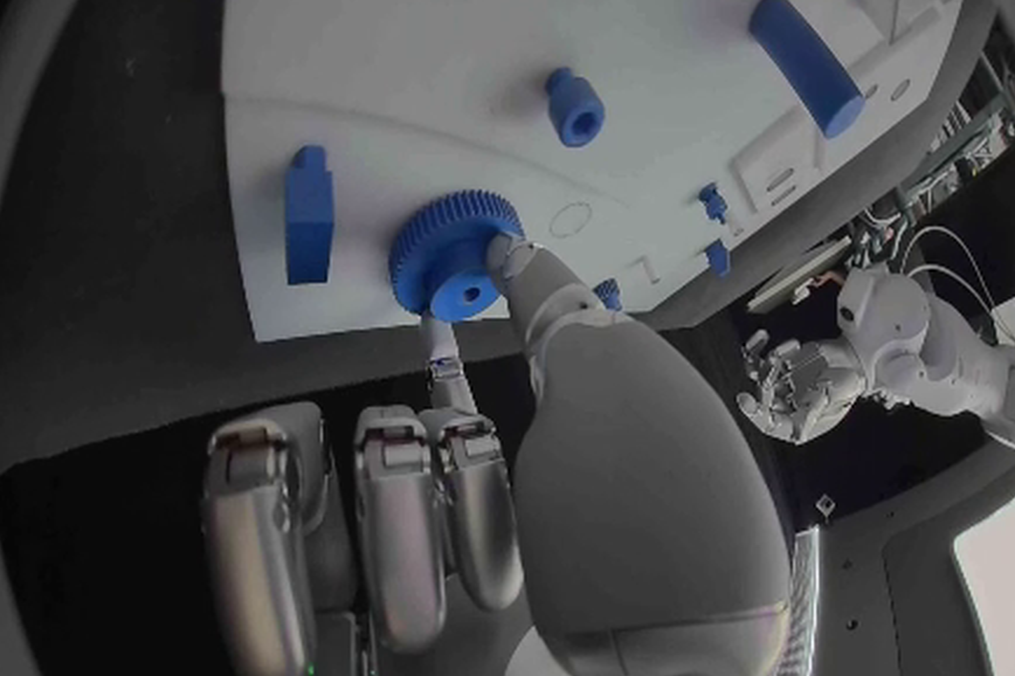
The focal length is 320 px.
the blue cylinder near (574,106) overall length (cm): 1.8
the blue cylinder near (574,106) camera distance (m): 0.064
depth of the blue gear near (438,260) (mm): 123
